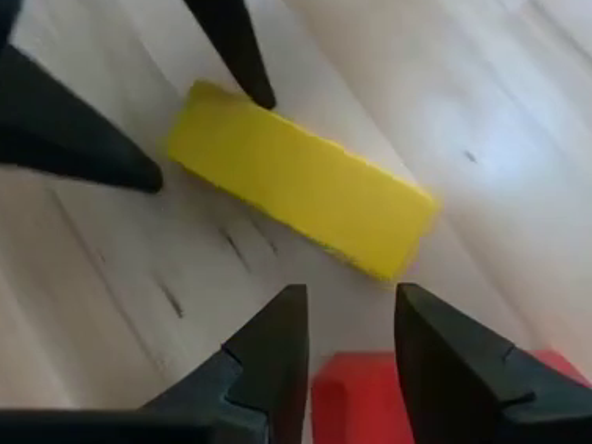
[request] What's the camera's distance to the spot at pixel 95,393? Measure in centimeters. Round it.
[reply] It's about 17 centimeters away.
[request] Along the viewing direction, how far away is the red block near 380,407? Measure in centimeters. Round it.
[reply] The camera is 13 centimeters from the red block near 380,407.
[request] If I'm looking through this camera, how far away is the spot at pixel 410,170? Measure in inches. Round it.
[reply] It's roughly 6 inches from the lens.
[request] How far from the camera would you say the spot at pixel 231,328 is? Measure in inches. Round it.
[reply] Looks like 6 inches.
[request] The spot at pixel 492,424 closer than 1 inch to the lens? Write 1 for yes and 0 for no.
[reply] 0
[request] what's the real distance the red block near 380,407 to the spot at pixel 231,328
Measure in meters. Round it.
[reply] The distance is about 0.05 meters.
